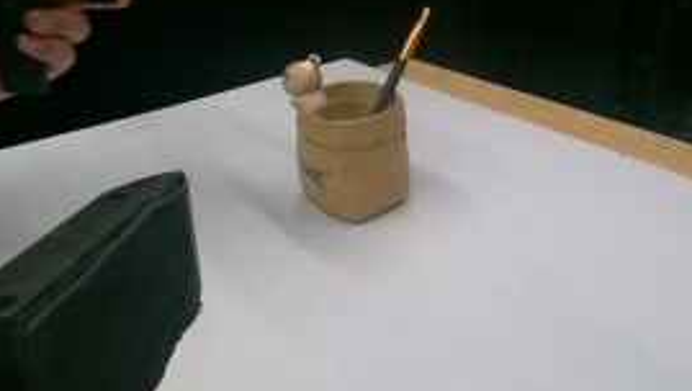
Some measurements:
From this vantage point, how far off is pixel 81,304 in metres? A rough figure will do.
Answer: 0.06 m
I need to know which is nearer the camera, pixel 433,155 or pixel 634,358.
Answer: pixel 634,358
Need the closer of pixel 263,127 and pixel 60,52 to the camera.
Answer: pixel 60,52
